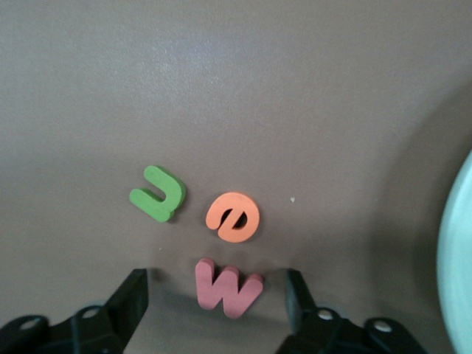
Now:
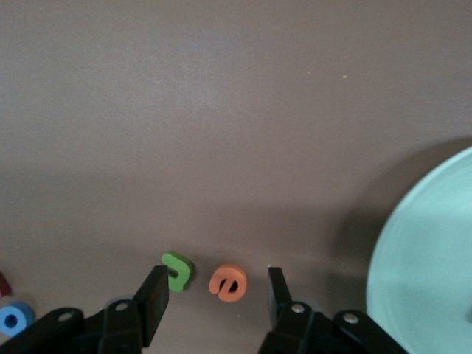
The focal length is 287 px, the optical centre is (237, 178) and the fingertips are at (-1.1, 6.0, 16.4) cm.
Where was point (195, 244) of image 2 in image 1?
[190, 163]
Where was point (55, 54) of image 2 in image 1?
out of view
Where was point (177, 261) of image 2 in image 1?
[165, 177]
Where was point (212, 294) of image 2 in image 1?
[210, 230]
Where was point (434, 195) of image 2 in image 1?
out of view
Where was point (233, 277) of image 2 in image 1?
[242, 207]
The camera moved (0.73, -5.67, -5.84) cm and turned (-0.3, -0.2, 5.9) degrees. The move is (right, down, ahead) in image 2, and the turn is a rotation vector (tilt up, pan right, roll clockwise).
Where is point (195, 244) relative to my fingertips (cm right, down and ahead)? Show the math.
Same point in image 1: (190, 163)
Lens distortion: small
Without the rotation = (190, 163) rotated by (0.3, 0.2, -5.9) degrees = (190, 166)
Disparity in y = 166 - 244 = -78 px
Pixels from centre = 166 - 178 = -12 px
Depth = (focal length * move down - pixels from centre * move ahead) / disparity = (287 * (-5.67) - (-12) * (-5.84)) / (-78) = (-1627.29 - 70.08) / (-78) = -1697.37 / (-78) = 21.8 cm
Right of the camera = (x - centre x) * depth / focal length = (195 - 237) * 21.8 / 287 = -3.2 cm
Down from the camera = (y - centre y) * depth / focal length = (244 - 178) * 21.8 / 287 = 5.0 cm
From the fingertips = (right, down, depth) - fingertips = (-3.2, 5.0, 21.8) - (-1.1, 6.0, 16.4) = (-2.1, -1.0, 5.4) cm
Between the fingers? no
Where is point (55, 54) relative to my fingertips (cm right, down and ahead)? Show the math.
Same point in image 1: out of view, so can't triangulate
Depth by eye ≈ 20.7 cm
Right of the camera ≈ -13.3 cm
Down from the camera ≈ -9.1 cm
From the fingertips = (right, down, depth) - fingertips = (-13.3, -9.1, 20.7) - (-1.1, 6.0, 16.4) = (-12.2, -15.1, 4.3) cm
Between the fingers? no
